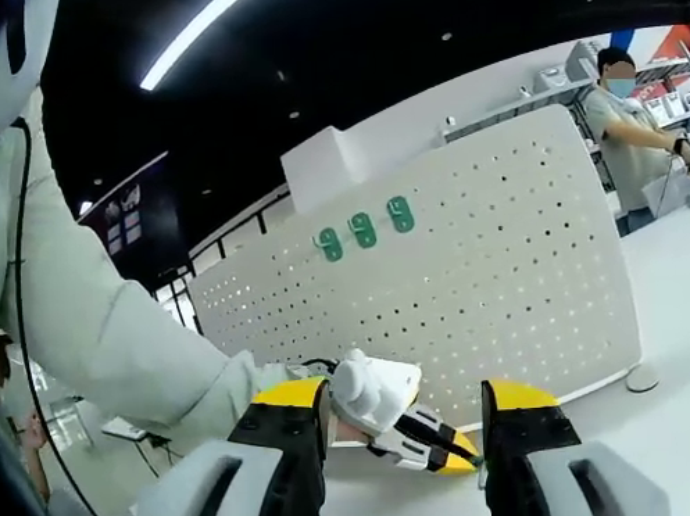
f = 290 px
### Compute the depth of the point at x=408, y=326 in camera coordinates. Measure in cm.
35.8 cm

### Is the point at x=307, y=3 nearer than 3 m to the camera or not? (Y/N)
Y

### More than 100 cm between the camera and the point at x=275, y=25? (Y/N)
Y

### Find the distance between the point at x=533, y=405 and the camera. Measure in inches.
2.7 in

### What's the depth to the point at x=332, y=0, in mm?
1576 mm

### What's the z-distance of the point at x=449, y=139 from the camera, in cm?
209.4 cm

